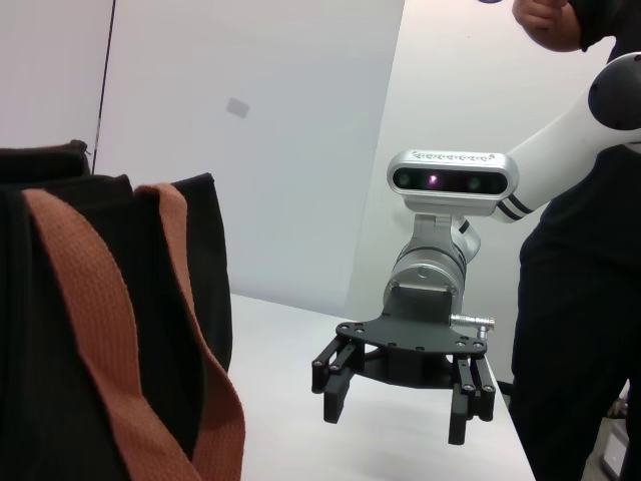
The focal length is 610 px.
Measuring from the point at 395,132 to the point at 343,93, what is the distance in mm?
925

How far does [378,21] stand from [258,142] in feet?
0.748

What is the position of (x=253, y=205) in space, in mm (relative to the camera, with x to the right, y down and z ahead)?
(-87, -54, 881)

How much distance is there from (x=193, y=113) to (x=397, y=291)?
55.1 cm

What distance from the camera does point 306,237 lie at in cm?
87.9

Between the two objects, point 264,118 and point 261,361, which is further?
point 264,118

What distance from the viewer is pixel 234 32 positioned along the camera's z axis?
84.0 cm

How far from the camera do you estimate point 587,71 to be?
1.646 metres

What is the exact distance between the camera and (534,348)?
0.980m

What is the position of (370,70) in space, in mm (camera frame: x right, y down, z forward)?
(76, -233, 827)

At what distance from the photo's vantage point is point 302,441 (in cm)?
48.1

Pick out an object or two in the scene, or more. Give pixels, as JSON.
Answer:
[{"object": "bag", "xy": [194, 260]}]

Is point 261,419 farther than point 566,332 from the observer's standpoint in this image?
No

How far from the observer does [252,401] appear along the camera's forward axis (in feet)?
1.764

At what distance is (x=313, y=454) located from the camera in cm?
46.5

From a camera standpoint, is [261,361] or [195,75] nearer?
[261,361]

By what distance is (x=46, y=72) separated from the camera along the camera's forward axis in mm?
739

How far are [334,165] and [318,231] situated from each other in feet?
0.318
